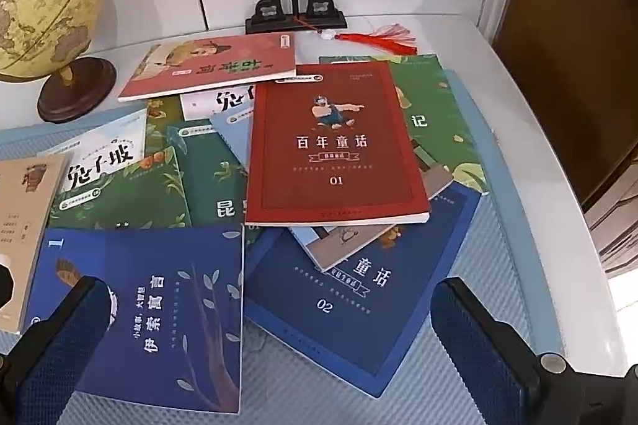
[request] After rotating the image a quarter turn to the right, would the red book seen at [330, 147] sit above or below the green book seen at [141, 195]?
[reply] below
[request] Which is horizontally closer to the right edge of the image, the red book seen at [330, 147] or the green book seen at [141, 195]?
[reply] the red book
